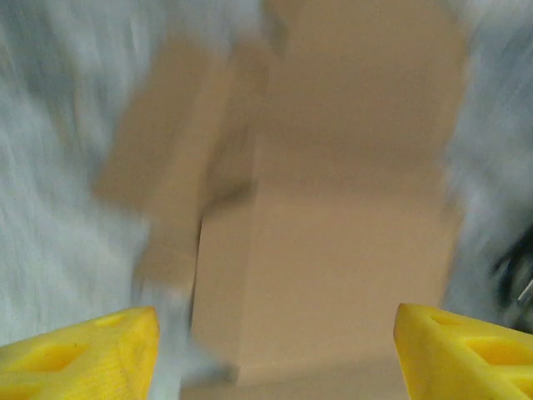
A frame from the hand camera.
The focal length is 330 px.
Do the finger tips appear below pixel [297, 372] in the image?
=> no
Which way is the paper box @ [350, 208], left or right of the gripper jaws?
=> right
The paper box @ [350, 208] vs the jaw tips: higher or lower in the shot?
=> higher
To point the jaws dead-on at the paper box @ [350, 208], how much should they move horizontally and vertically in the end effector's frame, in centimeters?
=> right by 7.0 cm and down by 6.5 cm
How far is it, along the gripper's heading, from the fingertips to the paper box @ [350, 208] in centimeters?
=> 20.1 cm
